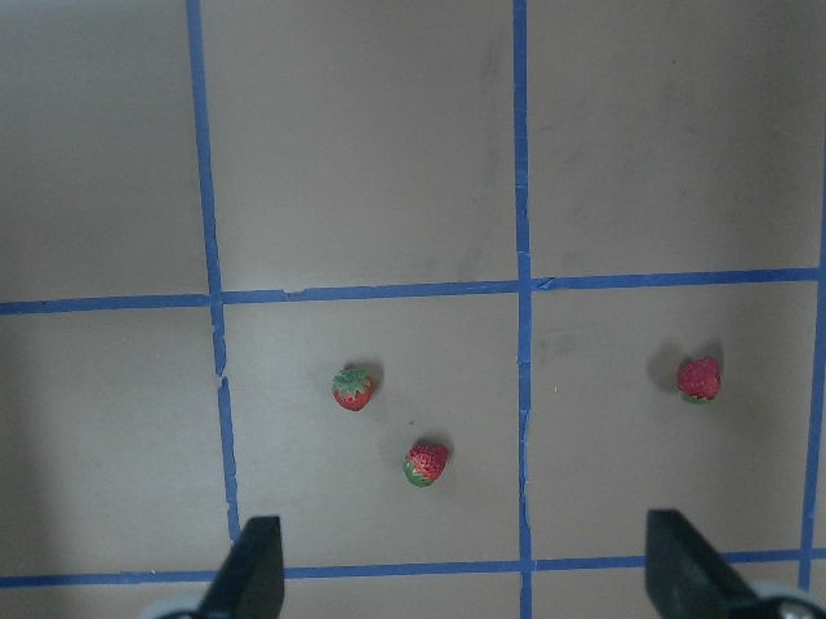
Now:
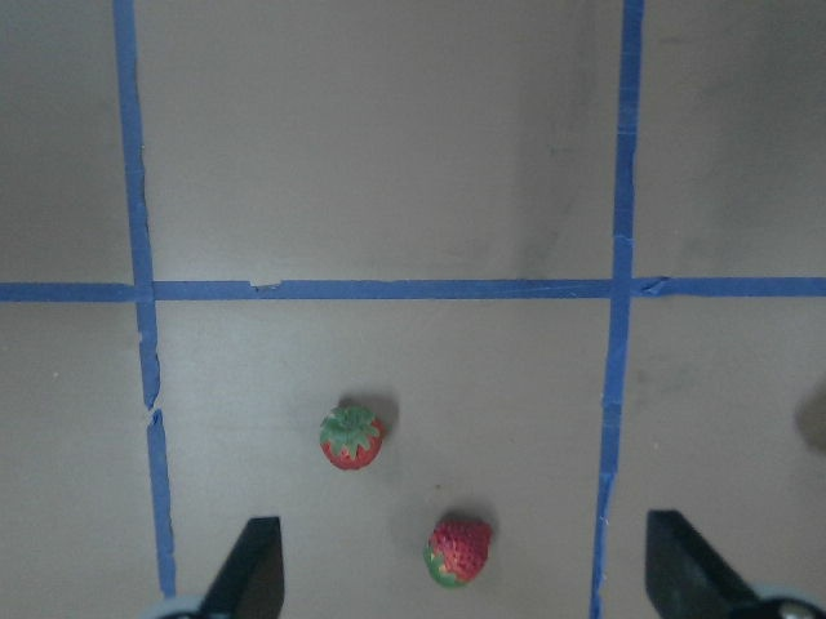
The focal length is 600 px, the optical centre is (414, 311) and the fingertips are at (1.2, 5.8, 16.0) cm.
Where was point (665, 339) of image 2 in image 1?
[556, 318]
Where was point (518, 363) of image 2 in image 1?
[460, 337]
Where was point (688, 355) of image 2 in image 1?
[571, 328]
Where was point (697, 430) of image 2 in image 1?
[582, 378]
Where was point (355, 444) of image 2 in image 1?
[355, 390]
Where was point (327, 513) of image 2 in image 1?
[338, 443]
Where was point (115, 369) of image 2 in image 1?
[196, 351]
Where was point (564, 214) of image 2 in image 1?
[485, 239]
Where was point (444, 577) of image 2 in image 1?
[417, 482]
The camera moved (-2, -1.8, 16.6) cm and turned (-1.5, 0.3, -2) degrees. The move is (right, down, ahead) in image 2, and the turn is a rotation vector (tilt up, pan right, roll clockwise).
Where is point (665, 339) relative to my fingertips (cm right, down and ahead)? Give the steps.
Match in image 1: (556, 318)
Lens distortion: small
With the camera's turn undone = (556, 318) rotated by (1.5, -0.3, 2) degrees = (553, 307)
Disparity in x = 553 - 665 = -112 px
Pixels from centre = 553 - 414 = 139 px
Depth = (focal length · move right - pixels from centre · move ahead) / disparity = (600 · (-2) - 139 · 16.6) / (-112) = (-1200 - 2307.4) / (-112) = -3507.4 / (-112) = 31.3 cm
Right of the camera = (x - centre x) · depth / focal length = (665 - 414) · 31.3 / 600 = 13.1 cm
Down from the camera = (y - centre y) · depth / focal length = (339 - 311) · 31.3 / 600 = 1.5 cm
From the fingertips = (right, down, depth) - fingertips = (13.1, 1.5, 31.3) - (1.2, 5.8, 16.0) = (11.9, -4.3, 15.3) cm
Between the fingers? no
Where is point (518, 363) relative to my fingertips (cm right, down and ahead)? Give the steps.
Match in image 1: (460, 337)
Lens distortion: small
With the camera's turn undone = (460, 337) rotated by (1.5, -0.3, 2) degrees = (456, 323)
Disparity in x = 456 - 518 = -62 px
Pixels from centre = 456 - 414 = 42 px
Depth = (focal length · move right - pixels from centre · move ahead) / disparity = (600 · (-2) - 42 · 16.6) / (-62) = (-1200 - 697.2) / (-62) = -1897.2 / (-62) = 30.6 cm
Right of the camera = (x - centre x) · depth / focal length = (518 - 414) · 30.6 / 600 = 5.3 cm
Down from the camera = (y - centre y) · depth / focal length = (363 - 311) · 30.6 / 600 = 2.7 cm
From the fingertips = (right, down, depth) - fingertips = (5.3, 2.7, 30.6) - (1.2, 5.8, 16.0) = (4.1, -3.1, 14.6) cm
Between the fingers? no
